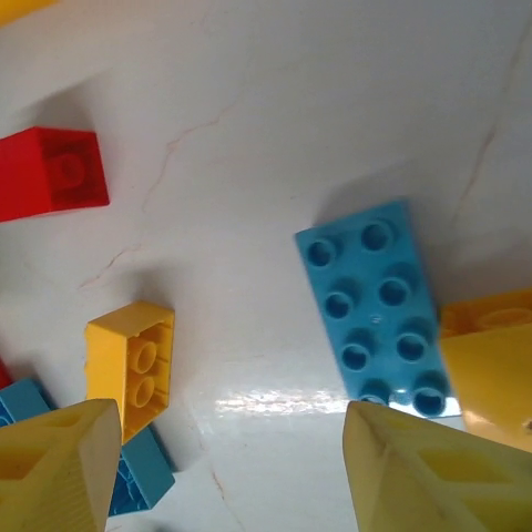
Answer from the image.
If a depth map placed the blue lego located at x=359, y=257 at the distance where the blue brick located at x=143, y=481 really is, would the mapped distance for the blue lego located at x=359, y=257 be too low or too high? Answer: too high
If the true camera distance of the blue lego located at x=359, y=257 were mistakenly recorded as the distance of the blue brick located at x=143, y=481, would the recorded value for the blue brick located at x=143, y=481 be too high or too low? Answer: too low
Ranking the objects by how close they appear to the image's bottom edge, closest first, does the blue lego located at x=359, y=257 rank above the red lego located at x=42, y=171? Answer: yes
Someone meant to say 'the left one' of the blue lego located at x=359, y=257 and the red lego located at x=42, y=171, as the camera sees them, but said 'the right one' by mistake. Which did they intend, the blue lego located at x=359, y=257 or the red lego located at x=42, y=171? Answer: the red lego
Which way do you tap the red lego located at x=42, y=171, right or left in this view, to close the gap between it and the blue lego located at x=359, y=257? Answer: right
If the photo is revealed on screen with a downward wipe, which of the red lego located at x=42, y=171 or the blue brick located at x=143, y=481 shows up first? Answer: the red lego
